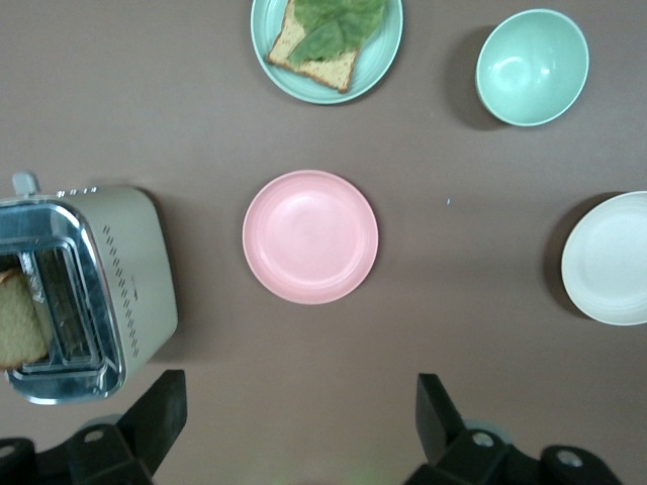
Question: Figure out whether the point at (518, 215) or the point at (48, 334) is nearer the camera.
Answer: The point at (48, 334).

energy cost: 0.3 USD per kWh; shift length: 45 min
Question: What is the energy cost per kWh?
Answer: The energy cost is 0.3 USD per kWh.

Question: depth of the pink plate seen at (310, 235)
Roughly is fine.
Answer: 596mm.

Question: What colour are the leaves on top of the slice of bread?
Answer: The leaves are green.

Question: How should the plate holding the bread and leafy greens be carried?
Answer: Keep it level.

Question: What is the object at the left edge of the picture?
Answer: It is a toaster with a slice of bread in it.

